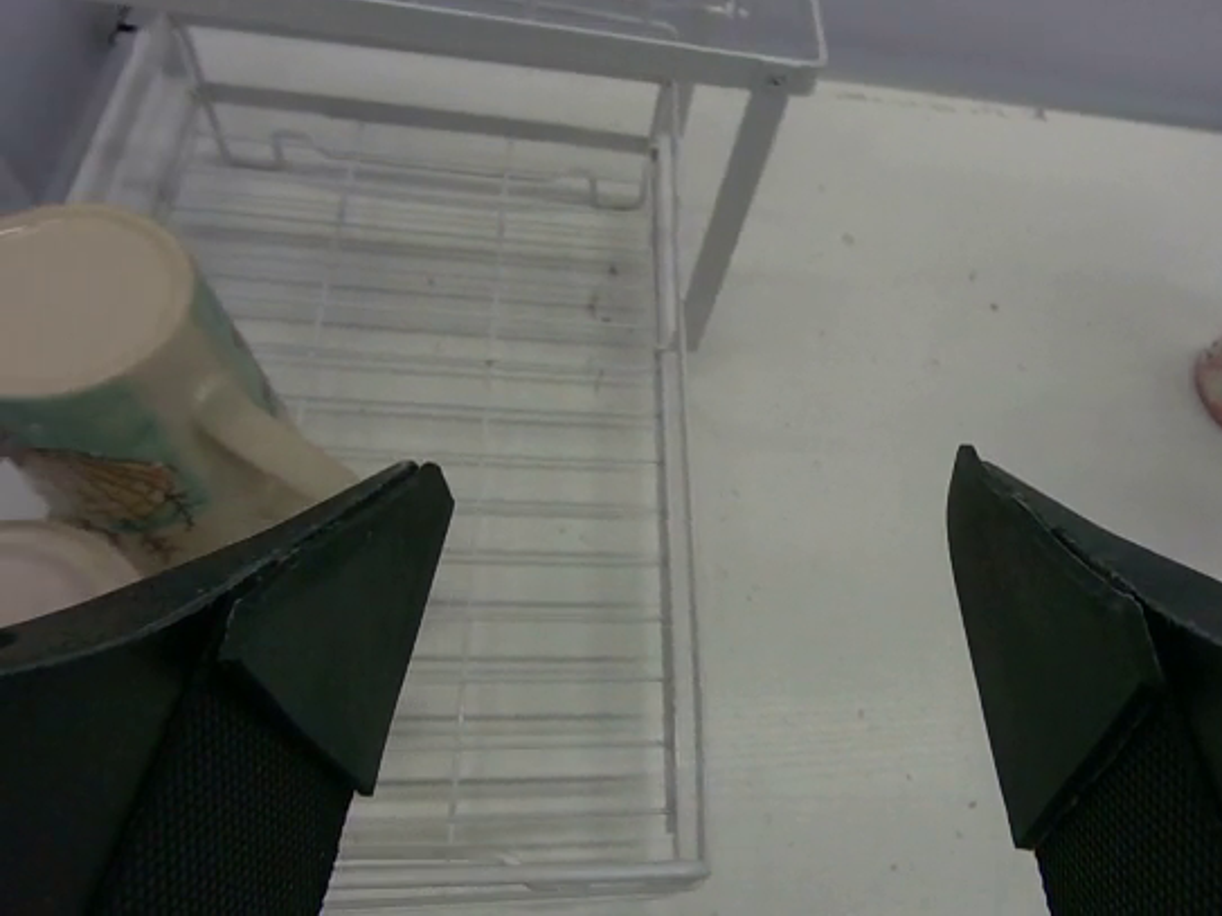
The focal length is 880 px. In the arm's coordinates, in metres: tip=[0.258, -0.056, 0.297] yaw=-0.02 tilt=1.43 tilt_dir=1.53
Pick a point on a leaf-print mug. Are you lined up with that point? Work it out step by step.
Leaf-print mug: at (142, 419)
Going straight down, the gripper lands at: (586, 799)
Offset right in the picture ≈ -0.156 m
Offset up in the picture ≈ 0.081 m
Picture right, in the arm's axes = (cos(yaw), sin(yaw)) = (cos(-0.02), sin(-0.02)) = (1.000, -0.020)
Picture up, in the arm's axes = (-sin(yaw), cos(yaw)) = (0.020, 1.000)
Move = offset right × picture right + offset up × picture up = -0.156 × (1.000, -0.020) + 0.081 × (0.020, 1.000) = (-0.154, 0.084) m
Target = tip + move = (0.258, -0.056) + (-0.154, 0.084) = (0.104, 0.028) m
Distance to move = √((-0.154)² + 0.084²) = 0.175 m
Lined up (within 0.02 m)? 0.175 ≥ 0.02, so no
